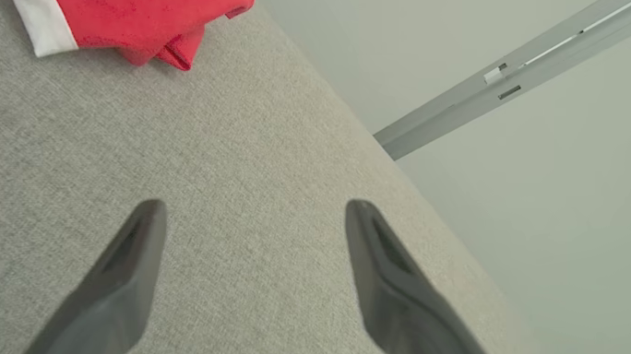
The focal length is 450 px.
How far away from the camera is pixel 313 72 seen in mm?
468

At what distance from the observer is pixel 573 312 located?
1.080 metres

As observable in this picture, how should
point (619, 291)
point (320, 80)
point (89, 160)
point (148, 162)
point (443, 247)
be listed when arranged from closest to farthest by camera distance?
1. point (89, 160)
2. point (148, 162)
3. point (320, 80)
4. point (443, 247)
5. point (619, 291)

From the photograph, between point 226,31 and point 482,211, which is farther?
point 482,211

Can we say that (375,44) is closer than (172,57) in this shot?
No

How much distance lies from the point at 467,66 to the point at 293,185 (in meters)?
0.568

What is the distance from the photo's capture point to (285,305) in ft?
0.811

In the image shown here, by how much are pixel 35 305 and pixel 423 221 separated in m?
0.401

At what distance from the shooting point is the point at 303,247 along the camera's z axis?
0.283 meters

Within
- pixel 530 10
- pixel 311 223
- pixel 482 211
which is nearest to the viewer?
pixel 311 223

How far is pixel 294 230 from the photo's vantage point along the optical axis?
284 millimetres

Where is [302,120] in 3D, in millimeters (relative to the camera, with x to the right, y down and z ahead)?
(-11, -46, 368)

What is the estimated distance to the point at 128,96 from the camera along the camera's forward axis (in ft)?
0.732

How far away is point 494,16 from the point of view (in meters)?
0.732

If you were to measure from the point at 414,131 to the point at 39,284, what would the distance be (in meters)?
0.771

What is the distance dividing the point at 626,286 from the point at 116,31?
113.6 cm

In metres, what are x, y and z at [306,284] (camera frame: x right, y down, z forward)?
(-0.005, 0.064, 0.270)

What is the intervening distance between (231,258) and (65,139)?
0.327ft

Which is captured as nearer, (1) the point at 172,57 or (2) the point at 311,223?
(1) the point at 172,57

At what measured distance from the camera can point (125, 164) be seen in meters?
0.203

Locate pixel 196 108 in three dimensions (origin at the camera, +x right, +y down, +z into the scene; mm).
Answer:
(-70, -41, 263)

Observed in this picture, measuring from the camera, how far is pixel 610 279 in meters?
1.014

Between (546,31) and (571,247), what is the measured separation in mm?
460
